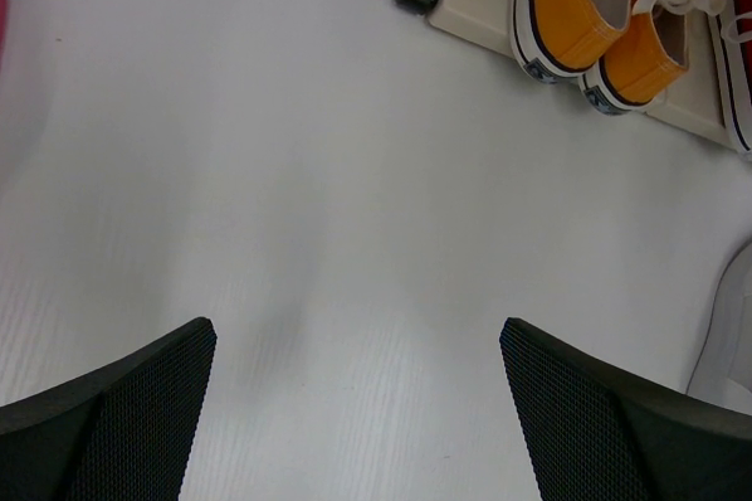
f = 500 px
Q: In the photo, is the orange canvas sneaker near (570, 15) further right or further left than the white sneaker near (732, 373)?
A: Left.
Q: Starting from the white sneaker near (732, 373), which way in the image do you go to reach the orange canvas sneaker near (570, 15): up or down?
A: Up.
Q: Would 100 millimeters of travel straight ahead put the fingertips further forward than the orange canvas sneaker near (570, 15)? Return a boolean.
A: False
